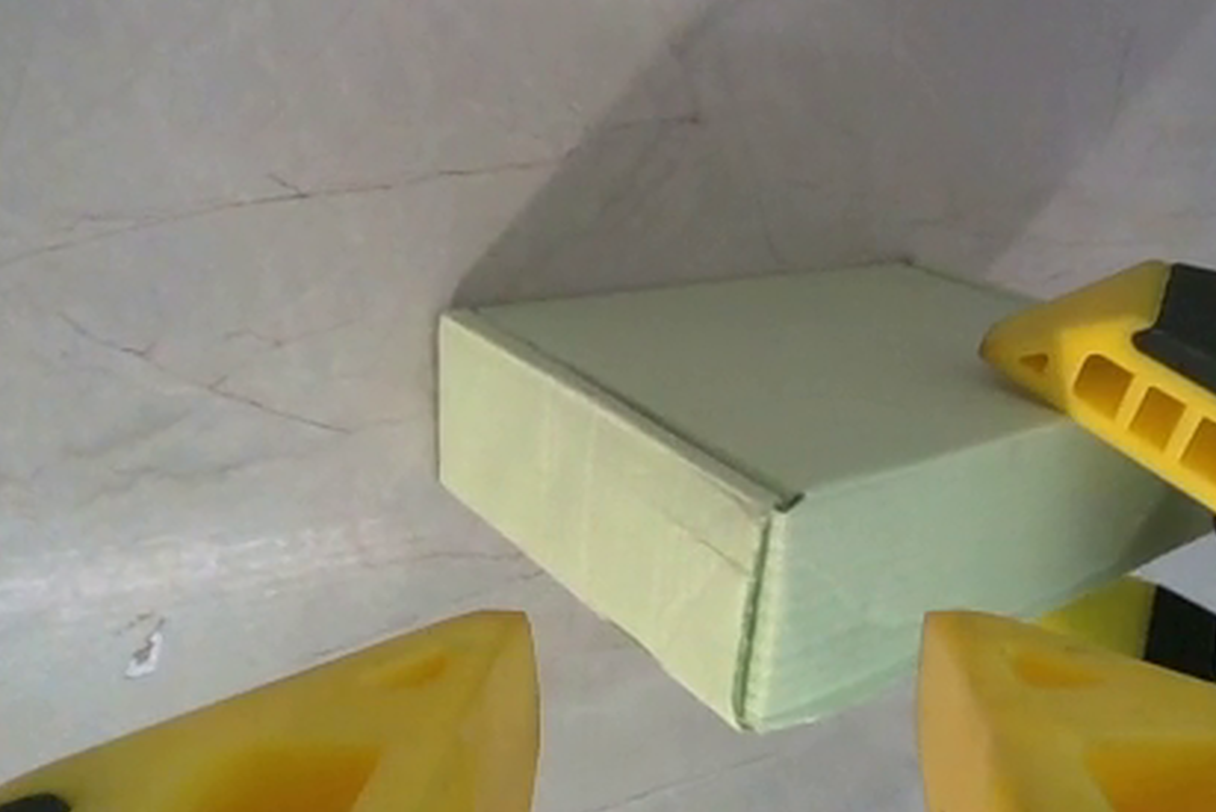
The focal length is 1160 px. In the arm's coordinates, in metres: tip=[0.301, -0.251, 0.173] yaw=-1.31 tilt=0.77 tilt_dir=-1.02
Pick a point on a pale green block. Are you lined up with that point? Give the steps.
Pale green block: pixel (765, 468)
Spot straight below the gripper: (127, 282)
Error right in the image ≈ 0.061 m
Error up in the image ≈ -0.023 m
Image right, in the arm's axes = (cos(yaw), sin(yaw)) = (cos(-1.31), sin(-1.31)) = (0.258, -0.966)
Image up, in the arm's axes = (-sin(yaw), cos(yaw)) = (0.966, 0.258)
Move = error right × image right + error up × image up = 0.061 × (0.258, -0.966) + (-0.023) × (0.966, 0.258) = (-0.006, -0.065) m
Goal = tip + move = (0.301, -0.251) + (-0.006, -0.065) = (0.295, -0.316) m
Length of the move = √((-0.006)² + (-0.065)²) = 0.065 m
Lined up (within 0.02 m)? 0.065 ≥ 0.02, so no
